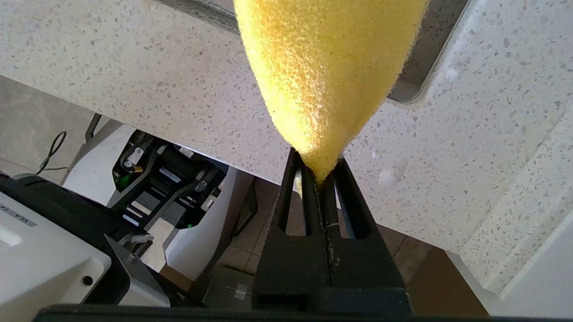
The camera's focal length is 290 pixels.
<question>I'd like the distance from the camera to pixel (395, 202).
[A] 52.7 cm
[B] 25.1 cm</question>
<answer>B</answer>
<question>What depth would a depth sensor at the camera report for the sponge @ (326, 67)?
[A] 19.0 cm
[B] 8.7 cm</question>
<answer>B</answer>
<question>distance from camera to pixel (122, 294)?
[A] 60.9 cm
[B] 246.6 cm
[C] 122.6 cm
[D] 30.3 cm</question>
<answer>D</answer>
